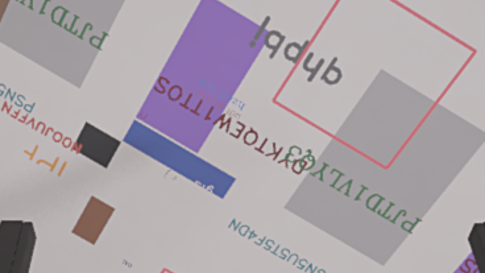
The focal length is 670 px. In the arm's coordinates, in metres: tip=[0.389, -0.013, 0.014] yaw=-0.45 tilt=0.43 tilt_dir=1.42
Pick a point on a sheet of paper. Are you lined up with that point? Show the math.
Sheet of paper: at (285, 154)
Where the gripper would land: (268, 124)
Offset right in the picture ≈ 0.005 m
Offset up in the picture ≈ -0.010 m
Picture right, in the arm's axes = (cos(yaw), sin(yaw)) = (cos(-0.45), sin(-0.45)) = (0.900, -0.435)
Picture up, in the arm's axes = (-sin(yaw), cos(yaw)) = (0.435, 0.900)
Move = offset right · picture right + offset up · picture up = 0.005 · (0.900, -0.435) + (-0.010) · (0.435, 0.900) = (0.000, -0.011) m
Target = tip + move = (0.389, -0.013) + (0.000, -0.011) = (0.389, -0.024) m
Length of the move = √(0.000² + (-0.011)²) = 0.011 m
Lined up (within 0.02 m)? 0.011 < 0.02, so yes
